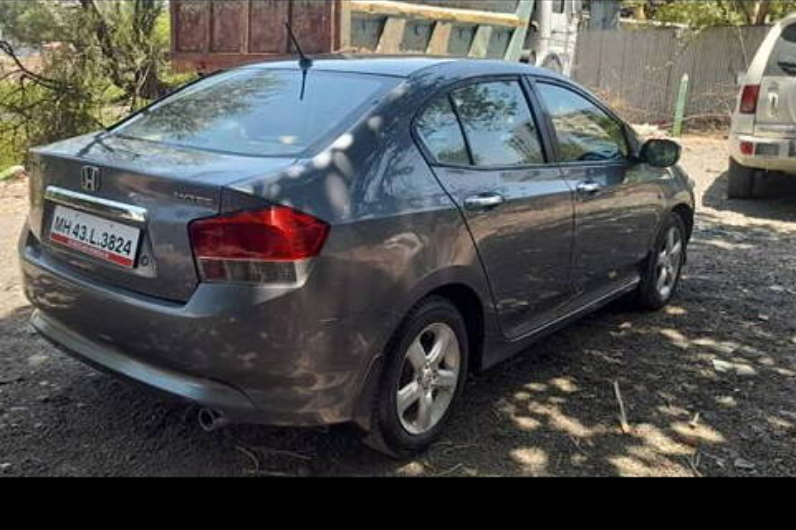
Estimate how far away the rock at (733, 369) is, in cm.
420.3
